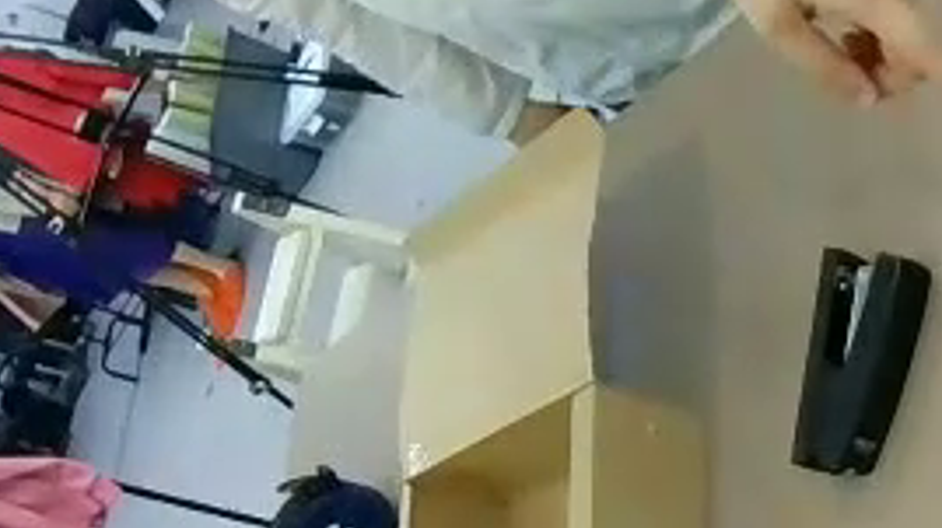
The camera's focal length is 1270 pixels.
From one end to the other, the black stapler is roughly 111 millimeters.
